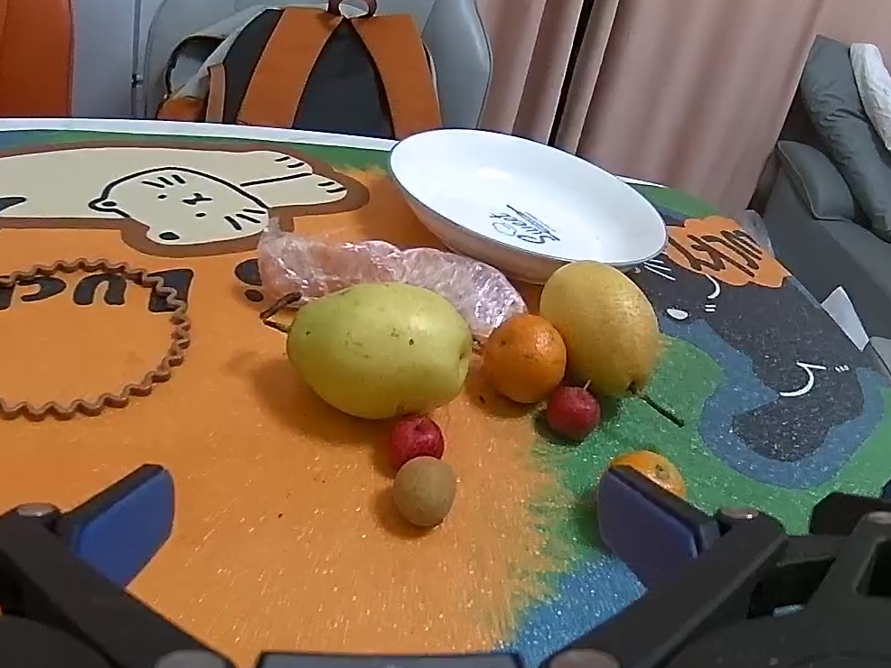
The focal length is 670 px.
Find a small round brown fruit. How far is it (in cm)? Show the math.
Location: (422, 482)
Endpoints: (418, 526), (430, 457)
Apparent size = √((430 - 418)² + (526 - 457)²) = 70 px
Actual size ≈ 2.8 cm
Depth = focal length · actual size / apparent size = 670 · 2.8 / 70 = 26.8 cm
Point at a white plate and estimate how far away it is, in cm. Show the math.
Location: (508, 200)
Endpoints: (391, 154), (648, 259)
Apparent size = √((648 - 391)² + (259 - 154)²) = 278 px
Actual size ≈ 19.4 cm
Depth = focal length · actual size / apparent size = 670 · 19.4 / 278 = 46.8 cm
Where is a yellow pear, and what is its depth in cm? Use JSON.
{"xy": [603, 315], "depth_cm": 32.3}
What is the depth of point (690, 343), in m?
0.41
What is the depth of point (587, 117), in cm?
173.0
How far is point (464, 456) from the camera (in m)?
0.30
